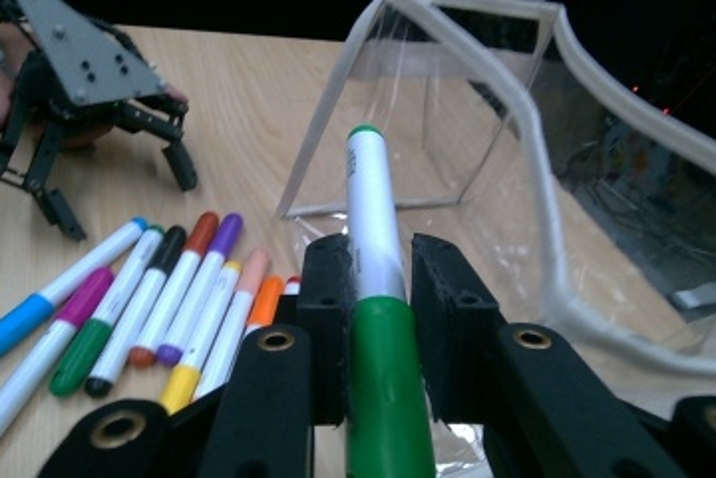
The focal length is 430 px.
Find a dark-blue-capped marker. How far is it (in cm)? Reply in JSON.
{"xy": [22, 319], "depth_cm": 26.0}
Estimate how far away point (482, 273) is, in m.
0.408
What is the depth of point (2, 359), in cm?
25.4
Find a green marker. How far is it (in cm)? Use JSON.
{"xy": [82, 353], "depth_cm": 25.4}
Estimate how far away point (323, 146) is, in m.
0.470
